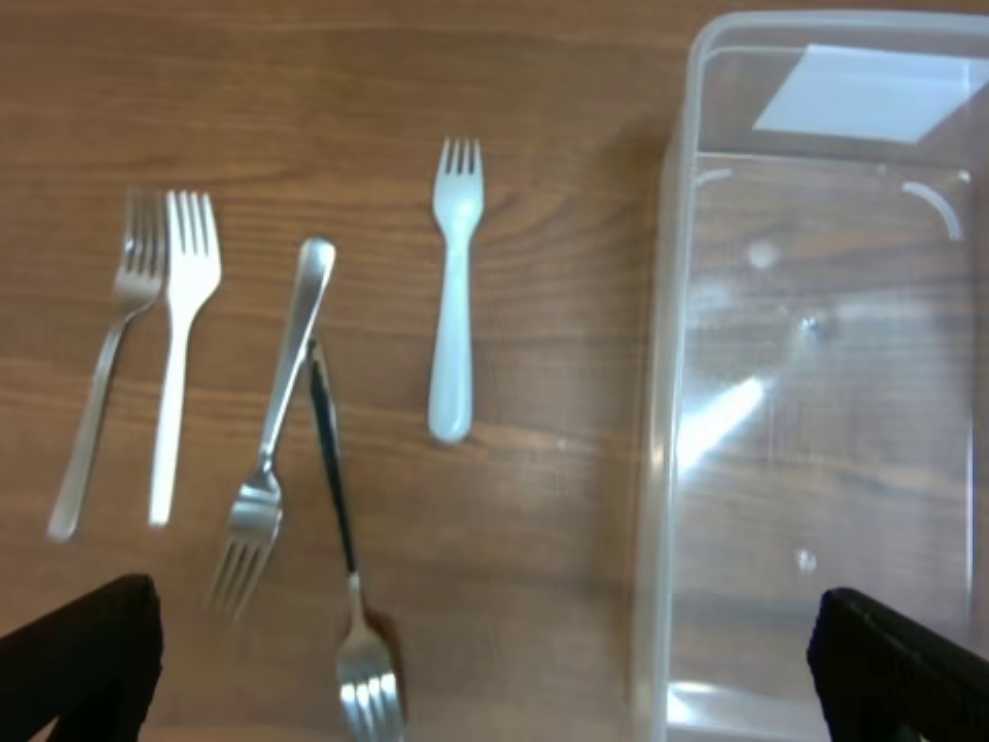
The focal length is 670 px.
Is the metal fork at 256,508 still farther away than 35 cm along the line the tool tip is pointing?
No.
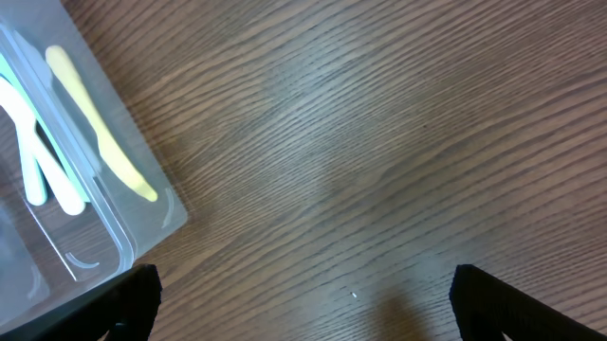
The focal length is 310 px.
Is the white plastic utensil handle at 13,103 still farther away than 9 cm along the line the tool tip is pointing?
Yes.
